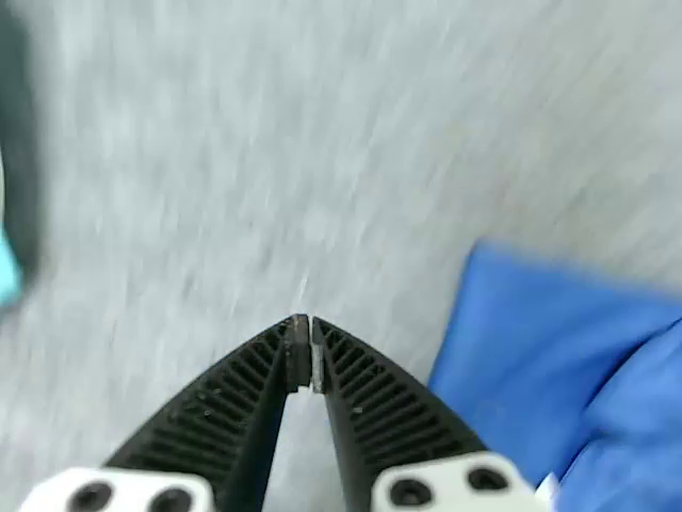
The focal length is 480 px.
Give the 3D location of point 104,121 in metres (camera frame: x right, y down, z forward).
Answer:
(-0.099, -0.057, 0.215)

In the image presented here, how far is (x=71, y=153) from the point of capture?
0.216 m

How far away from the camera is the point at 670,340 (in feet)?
0.801

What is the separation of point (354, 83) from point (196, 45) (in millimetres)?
71

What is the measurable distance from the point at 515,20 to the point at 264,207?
14.4 centimetres

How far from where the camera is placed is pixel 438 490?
0.235 feet

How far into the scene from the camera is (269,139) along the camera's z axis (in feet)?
0.728

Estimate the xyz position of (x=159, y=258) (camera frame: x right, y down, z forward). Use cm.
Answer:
(-7.9, 0.4, 22.7)

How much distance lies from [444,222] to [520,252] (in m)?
0.042

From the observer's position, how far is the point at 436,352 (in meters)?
0.248

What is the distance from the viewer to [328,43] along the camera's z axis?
218 mm

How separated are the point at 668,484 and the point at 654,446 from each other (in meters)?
0.026

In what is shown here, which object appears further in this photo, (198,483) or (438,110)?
(438,110)

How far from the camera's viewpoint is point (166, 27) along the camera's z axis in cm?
21.1

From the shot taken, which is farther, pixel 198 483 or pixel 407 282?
pixel 407 282

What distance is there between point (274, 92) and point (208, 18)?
41mm

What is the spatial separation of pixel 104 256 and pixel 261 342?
13.9cm

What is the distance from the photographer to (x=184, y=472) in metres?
0.079

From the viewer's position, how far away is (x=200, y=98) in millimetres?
217

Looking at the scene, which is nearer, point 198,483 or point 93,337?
point 198,483

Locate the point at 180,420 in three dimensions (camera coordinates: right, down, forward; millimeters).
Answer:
(-27, 32, 90)
